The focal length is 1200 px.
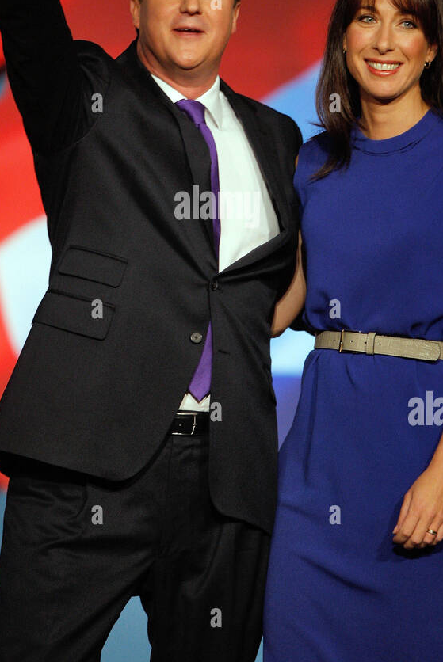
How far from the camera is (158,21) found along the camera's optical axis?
2277 millimetres

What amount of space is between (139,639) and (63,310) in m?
1.77

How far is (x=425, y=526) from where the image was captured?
6.98 ft

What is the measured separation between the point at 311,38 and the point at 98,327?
5.58 feet

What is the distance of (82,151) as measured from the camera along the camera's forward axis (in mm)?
2151

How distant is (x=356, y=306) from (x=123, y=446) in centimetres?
50

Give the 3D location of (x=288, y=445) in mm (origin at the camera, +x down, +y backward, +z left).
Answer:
(216, -2294, -128)

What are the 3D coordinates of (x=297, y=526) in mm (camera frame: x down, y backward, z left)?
(354, -2212, -138)

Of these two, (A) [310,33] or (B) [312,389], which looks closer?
(B) [312,389]

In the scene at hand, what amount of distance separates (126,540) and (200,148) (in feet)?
2.38

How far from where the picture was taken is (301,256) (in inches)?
95.3

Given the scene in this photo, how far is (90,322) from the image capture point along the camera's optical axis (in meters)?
2.11

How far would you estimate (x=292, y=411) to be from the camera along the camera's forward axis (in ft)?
11.8

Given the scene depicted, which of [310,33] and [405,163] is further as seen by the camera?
[310,33]

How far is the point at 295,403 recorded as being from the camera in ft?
11.7

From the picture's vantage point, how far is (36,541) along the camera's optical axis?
2150mm

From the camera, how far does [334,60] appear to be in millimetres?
2343

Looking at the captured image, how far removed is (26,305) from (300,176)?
1.36 metres

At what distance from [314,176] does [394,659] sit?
911 millimetres

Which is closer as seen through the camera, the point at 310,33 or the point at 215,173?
the point at 215,173

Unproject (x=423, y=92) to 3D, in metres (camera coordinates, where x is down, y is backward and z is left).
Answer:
(-0.47, -2.33, -0.40)
